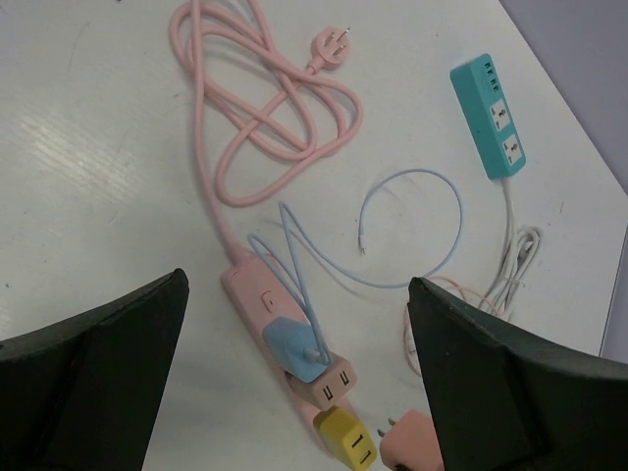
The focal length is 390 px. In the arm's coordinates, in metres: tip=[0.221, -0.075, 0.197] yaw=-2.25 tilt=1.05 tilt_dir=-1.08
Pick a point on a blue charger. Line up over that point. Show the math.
Blue charger: pixel (291, 343)
Spot straight below the gripper: (175, 267)
Gap right in the image ≈ 0.069 m
Gap up in the image ≈ -0.055 m
Image right, in the arm's axes = (cos(yaw), sin(yaw)) = (cos(-2.25), sin(-2.25)) = (-0.628, -0.778)
Image up, in the arm's axes = (-sin(yaw), cos(yaw)) = (0.778, -0.628)
Move = gap right × image right + gap up × image up = 0.069 × (-0.628, -0.778) + (-0.055) × (0.778, -0.628) = (-0.086, -0.019) m
Goal = tip + move = (0.221, -0.075) + (-0.086, -0.019) = (0.135, -0.094) m
Distance to move = √((-0.086)² + (-0.019)²) = 0.088 m
Already lined up (within 0.02 m)? 0.088 ≥ 0.02, so no
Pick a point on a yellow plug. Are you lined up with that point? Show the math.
Yellow plug: pixel (345, 437)
Spot straight below the gripper: (175, 267)
Gap right in the image ≈ 0.117 m
Gap up in the image ≈ -0.134 m
Image right, in the arm's axes = (cos(yaw), sin(yaw)) = (cos(-2.25), sin(-2.25)) = (-0.628, -0.778)
Image up, in the arm's axes = (-sin(yaw), cos(yaw)) = (0.778, -0.628)
Move = gap right × image right + gap up × image up = 0.117 × (-0.628, -0.778) + (-0.134) × (0.778, -0.628) = (-0.178, -0.007) m
Goal = tip + move = (0.221, -0.075) + (-0.178, -0.007) = (0.043, -0.082) m
Distance to move = √((-0.178)² + (-0.007)²) = 0.178 m
Lined up (within 0.02 m)? 0.178 ≥ 0.02, so no
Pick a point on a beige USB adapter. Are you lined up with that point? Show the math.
Beige USB adapter: pixel (336, 381)
Spot straight below the gripper: (175, 267)
Gap right in the image ≈ 0.105 m
Gap up in the image ≈ -0.087 m
Image right, in the arm's axes = (cos(yaw), sin(yaw)) = (cos(-2.25), sin(-2.25)) = (-0.628, -0.778)
Image up, in the arm's axes = (-sin(yaw), cos(yaw)) = (0.778, -0.628)
Move = gap right × image right + gap up × image up = 0.105 × (-0.628, -0.778) + (-0.087) × (0.778, -0.628) = (-0.134, -0.027) m
Goal = tip + move = (0.221, -0.075) + (-0.134, -0.027) = (0.087, -0.102) m
Distance to move = √((-0.134)² + (-0.027)²) = 0.137 m
Lined up (within 0.02 m)? 0.137 ≥ 0.02, so no
